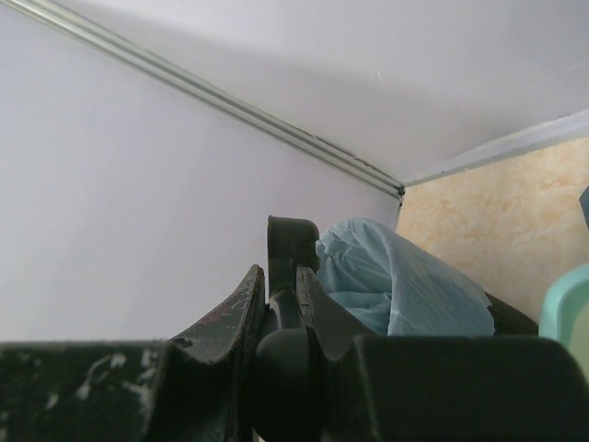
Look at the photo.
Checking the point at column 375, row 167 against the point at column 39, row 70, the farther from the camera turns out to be the point at column 375, row 167.
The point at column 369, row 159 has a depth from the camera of 82.4 centimeters.
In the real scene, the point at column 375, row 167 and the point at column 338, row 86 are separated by 27.7 centimeters, point to point.
